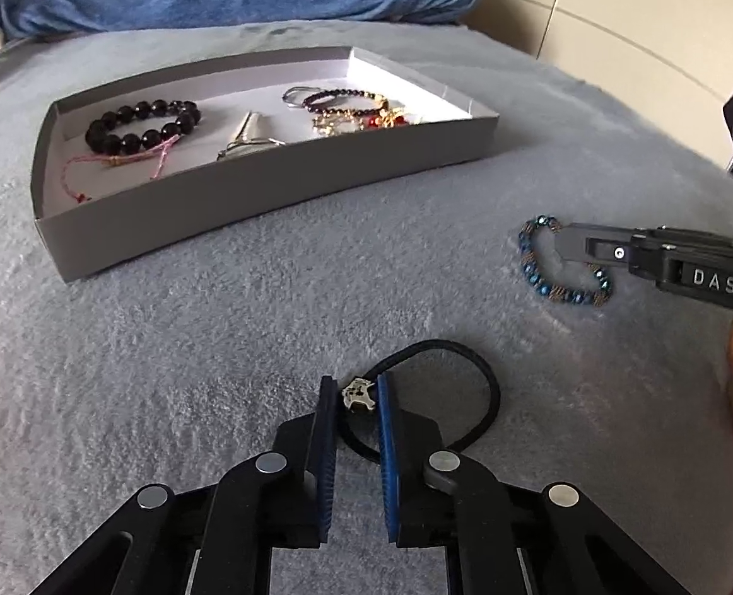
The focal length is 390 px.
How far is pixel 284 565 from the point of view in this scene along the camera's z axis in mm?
86

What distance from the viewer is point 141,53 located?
0.41 metres

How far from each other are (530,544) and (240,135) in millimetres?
255

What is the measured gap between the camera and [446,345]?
14.6 cm

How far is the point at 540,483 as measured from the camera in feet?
0.36

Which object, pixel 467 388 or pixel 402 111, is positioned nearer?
pixel 467 388

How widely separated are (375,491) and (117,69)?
20.95 inches

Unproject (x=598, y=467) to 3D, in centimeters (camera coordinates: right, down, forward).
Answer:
(8.6, 6.3, 11.6)

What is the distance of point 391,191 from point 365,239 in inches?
1.97

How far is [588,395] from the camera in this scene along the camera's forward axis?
13.8 cm

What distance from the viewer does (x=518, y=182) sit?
0.26 metres

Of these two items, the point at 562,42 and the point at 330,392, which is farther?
the point at 562,42

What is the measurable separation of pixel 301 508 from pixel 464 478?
34 millimetres

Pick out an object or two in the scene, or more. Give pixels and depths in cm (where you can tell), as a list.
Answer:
- grey fuzzy blanket [171, 381]: 11.9 cm
- black bead bracelet [142, 125]
- shallow grey tray [259, 192]: 17.2 cm
- silvery clip [248, 135]: 24.0 cm

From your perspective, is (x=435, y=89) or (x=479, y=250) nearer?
(x=479, y=250)

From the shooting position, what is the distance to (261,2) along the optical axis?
696mm

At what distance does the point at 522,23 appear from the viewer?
125.8 cm

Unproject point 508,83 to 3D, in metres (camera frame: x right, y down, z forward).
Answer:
(0.218, -0.325, 0.501)
